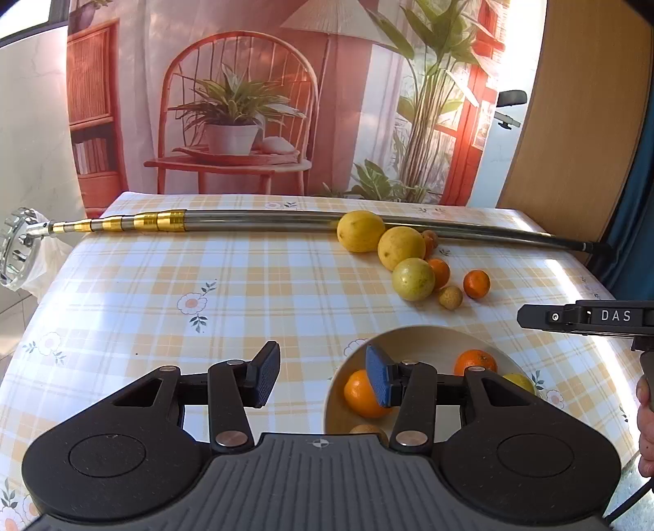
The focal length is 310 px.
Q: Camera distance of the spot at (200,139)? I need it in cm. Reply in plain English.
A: Depth: 70.1cm.
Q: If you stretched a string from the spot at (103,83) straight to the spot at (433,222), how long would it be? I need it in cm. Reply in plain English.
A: ~87.3cm
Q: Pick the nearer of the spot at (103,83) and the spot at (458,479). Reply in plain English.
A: The spot at (458,479), by the look of it.
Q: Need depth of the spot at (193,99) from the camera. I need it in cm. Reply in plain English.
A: I'd say 62.9cm.
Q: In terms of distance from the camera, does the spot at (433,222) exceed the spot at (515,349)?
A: yes
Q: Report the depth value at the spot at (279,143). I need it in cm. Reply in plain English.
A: Somewhere near 73.7cm.
